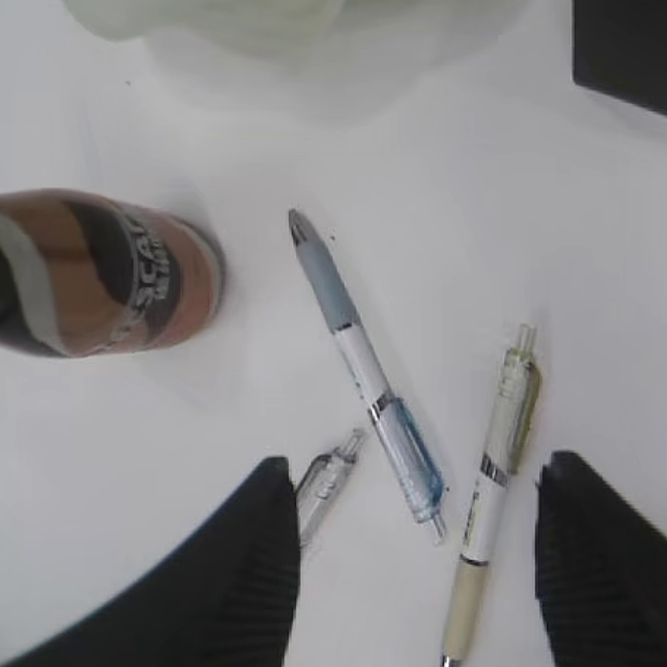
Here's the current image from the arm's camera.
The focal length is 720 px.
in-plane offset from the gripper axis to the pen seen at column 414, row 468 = right 3 mm, down 99 mm
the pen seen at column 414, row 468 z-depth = 288 mm
